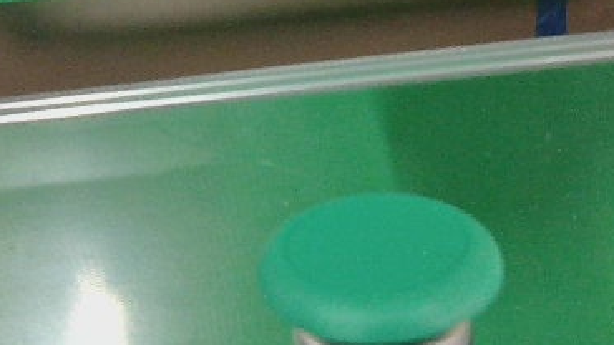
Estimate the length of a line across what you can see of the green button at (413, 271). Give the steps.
True size ≈ 4.1 cm
Edge pixels: (261, 271), (501, 271)
Apparent size = 501 - 261 = 240 px
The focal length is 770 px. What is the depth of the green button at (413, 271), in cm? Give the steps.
Distance from the camera = focal length * true size / apparent size = 770 * 4.1 / 240 = 13.2 cm
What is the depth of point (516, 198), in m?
0.206
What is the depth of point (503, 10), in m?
0.257
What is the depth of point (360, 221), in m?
0.138
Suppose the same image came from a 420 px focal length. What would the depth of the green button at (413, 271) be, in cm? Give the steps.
Distance from the camera = focal length * true size / apparent size = 420 * 4.1 / 240 = 7.2 cm
